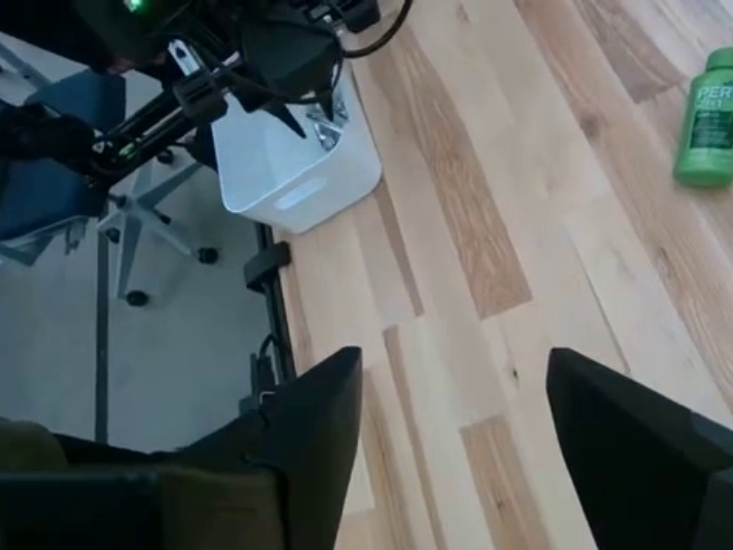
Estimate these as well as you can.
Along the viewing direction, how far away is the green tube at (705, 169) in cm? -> Its depth is about 33.8 centimeters.
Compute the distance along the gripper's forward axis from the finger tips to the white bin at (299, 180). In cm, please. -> About 35.0 centimeters.
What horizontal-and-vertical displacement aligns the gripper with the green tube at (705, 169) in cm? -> Just 19.0 centimeters to the right and 0.8 centimeters up.
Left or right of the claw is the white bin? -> Going by the photo, left.
